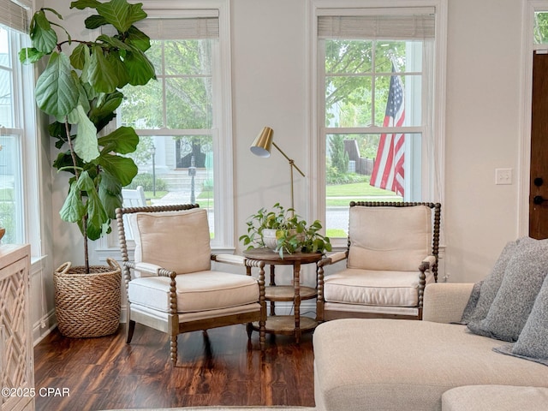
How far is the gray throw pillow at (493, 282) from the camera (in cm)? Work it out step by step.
Opposite edges: (506, 244), (470, 324)
Actual size ~ 38.1 cm
Size in the image = sqrt((506 - 470)**2 + (324 - 244)**2) = 88 px
Focal length ~ 700 px
Distance from the camera = focal length * actual size / size in the image = 700 * 38.1 / 88 = 303.1 cm
